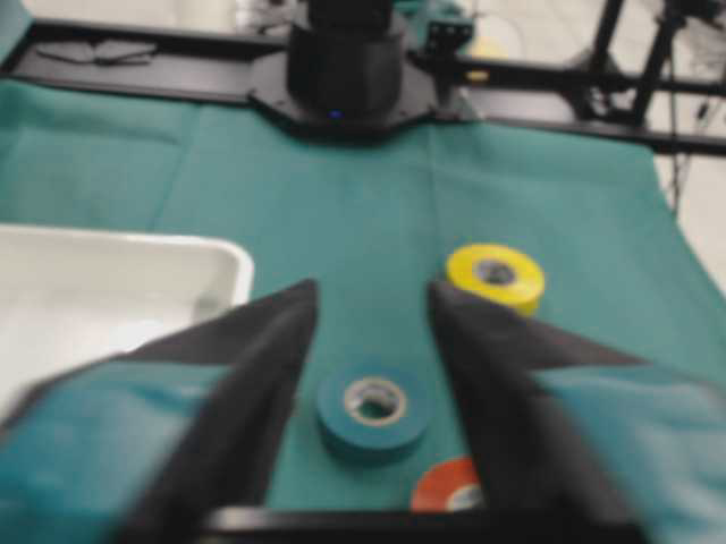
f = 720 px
**How far should the jaws open to grab the teal roll at x=374, y=408?
A: 4.2 cm
B: 2.7 cm
C: 6.7 cm
D: 1.7 cm**
C

**How far back from the lens is the teal roll at x=374, y=408?
A: 93.8 cm
B: 45.5 cm**
B

